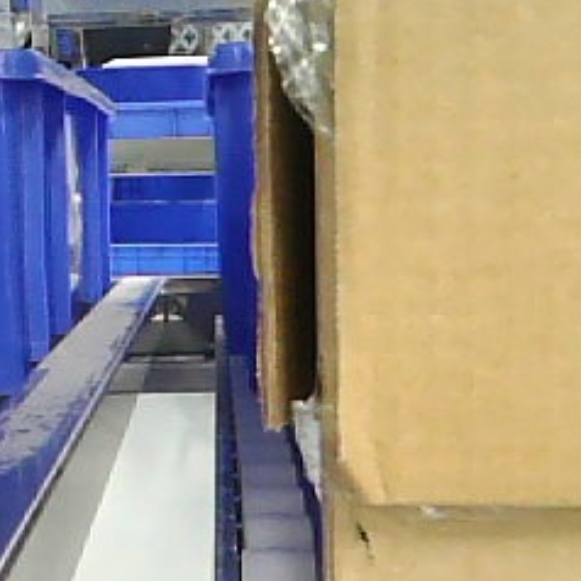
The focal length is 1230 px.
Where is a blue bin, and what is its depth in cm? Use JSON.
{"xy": [15, 223], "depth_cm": 60.7}
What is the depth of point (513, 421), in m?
0.280
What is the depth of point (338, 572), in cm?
31.2
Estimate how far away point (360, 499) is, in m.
0.300
